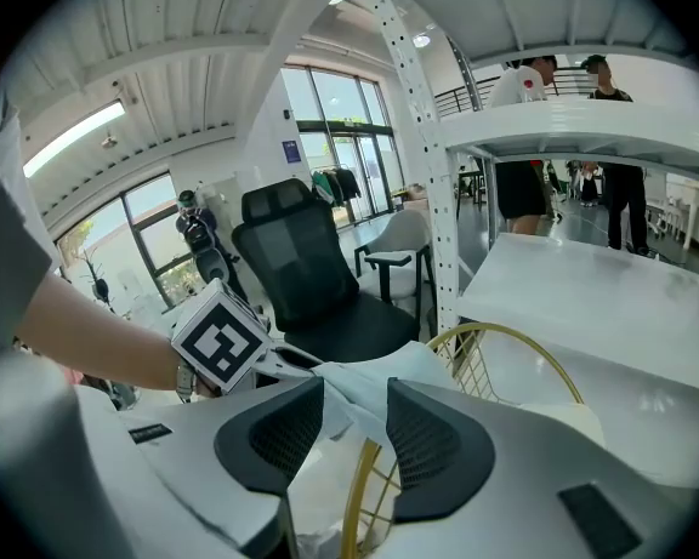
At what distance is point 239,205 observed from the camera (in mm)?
2380

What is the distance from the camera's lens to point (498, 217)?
25.98 inches

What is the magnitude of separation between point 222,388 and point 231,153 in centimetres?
376.7

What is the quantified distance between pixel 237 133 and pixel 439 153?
3.727 m

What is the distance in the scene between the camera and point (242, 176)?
2644 millimetres

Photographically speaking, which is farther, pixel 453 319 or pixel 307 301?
pixel 307 301

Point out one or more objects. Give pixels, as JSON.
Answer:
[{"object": "garment", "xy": [362, 389]}]

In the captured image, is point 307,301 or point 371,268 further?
point 371,268

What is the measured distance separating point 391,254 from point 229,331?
702mm

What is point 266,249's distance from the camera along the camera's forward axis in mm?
835

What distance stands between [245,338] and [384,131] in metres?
6.369

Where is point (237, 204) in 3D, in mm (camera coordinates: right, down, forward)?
(-1642, -1107, 2353)

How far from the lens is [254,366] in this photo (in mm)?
156

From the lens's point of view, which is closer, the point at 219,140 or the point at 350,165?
the point at 219,140

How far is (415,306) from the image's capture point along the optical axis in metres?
0.999

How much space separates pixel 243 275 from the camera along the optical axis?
2.415 meters

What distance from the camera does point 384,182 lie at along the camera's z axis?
4.926 m

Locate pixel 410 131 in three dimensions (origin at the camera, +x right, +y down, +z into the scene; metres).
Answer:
(1.867, -4.646, 4.661)
